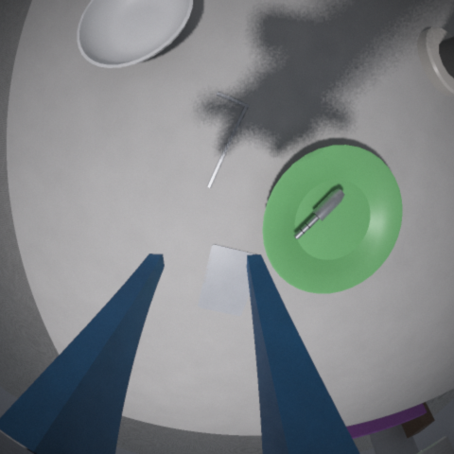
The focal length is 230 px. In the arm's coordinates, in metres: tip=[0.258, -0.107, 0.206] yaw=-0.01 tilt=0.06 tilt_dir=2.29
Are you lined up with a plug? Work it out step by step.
Plug: at (322, 211)
Where the gripper would land: (221, 197)
Offset right in the image ≈ 0.093 m
Offset up in the image ≈ -0.006 m
Image right, in the arm's axes = (cos(yaw), sin(yaw)) = (cos(-0.01), sin(-0.01)) = (1.000, -0.010)
Image up, in the arm's axes = (-sin(yaw), cos(yaw)) = (0.010, 1.000)
Move = offset right × image right + offset up × image up = 0.093 × (1.000, -0.010) + (-0.006) × (0.010, 1.000) = (0.093, -0.007) m
New position = tip + move = (0.258, -0.107) + (0.093, -0.007) = (0.351, -0.114) m
Length of the move = √(0.093² + (-0.007)²) = 0.093 m
Lined up (within 0.02 m)? 0.093 ≥ 0.02, so no
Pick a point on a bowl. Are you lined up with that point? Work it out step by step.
Bowl: at (130, 29)
Where the gripper would land: (221, 197)
Offset right in the image ≈ -0.093 m
Offset up in the image ≈ 0.179 m
Image right, in the arm's axes = (cos(yaw), sin(yaw)) = (cos(-0.01), sin(-0.01)) = (1.000, -0.010)
Image up, in the arm's axes = (-sin(yaw), cos(yaw)) = (0.010, 1.000)
Move = offset right × image right + offset up × image up = -0.093 × (1.000, -0.010) + 0.179 × (0.010, 1.000) = (-0.091, 0.180) m
New position = tip + move = (0.258, -0.107) + (-0.091, 0.180) = (0.167, 0.073) m
Length of the move = √((-0.091)² + 0.180²) = 0.202 m
Lined up (within 0.02 m)? 0.202 ≥ 0.02, so no
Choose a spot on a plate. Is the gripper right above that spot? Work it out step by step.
Plate: at (344, 231)
Where the gripper would land: (221, 197)
Offset right in the image ≈ 0.128 m
Offset up in the image ≈ -0.031 m
Image right, in the arm's axes = (cos(yaw), sin(yaw)) = (cos(-0.01), sin(-0.01)) = (1.000, -0.010)
Image up, in the arm's axes = (-sin(yaw), cos(yaw)) = (0.010, 1.000)
Move = offset right × image right + offset up × image up = 0.128 × (1.000, -0.010) + (-0.031) × (0.010, 1.000) = (0.128, -0.032) m
New position = tip + move = (0.258, -0.107) + (0.128, -0.032) = (0.386, -0.139) m
Length of the move = √(0.128² + (-0.032)²) = 0.132 m
Lined up (within 0.02 m)? 0.132 ≥ 0.02, so no
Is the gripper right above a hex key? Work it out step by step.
Hex key: at (231, 136)
Where the gripper would land: (221, 197)
Offset right in the image ≈ 0.008 m
Offset up in the image ≈ 0.058 m
Image right, in the arm's axes = (cos(yaw), sin(yaw)) = (cos(-0.01), sin(-0.01)) = (1.000, -0.010)
Image up, in the arm's axes = (-sin(yaw), cos(yaw)) = (0.010, 1.000)
Move = offset right × image right + offset up × image up = 0.008 × (1.000, -0.010) + 0.058 × (0.010, 1.000) = (0.009, 0.058) m
New position = tip + move = (0.258, -0.107) + (0.009, 0.058) = (0.267, -0.049) m
Length of the move = √(0.009² + 0.058²) = 0.059 m
Lined up (within 0.02 m)? 0.059 ≥ 0.02, so no
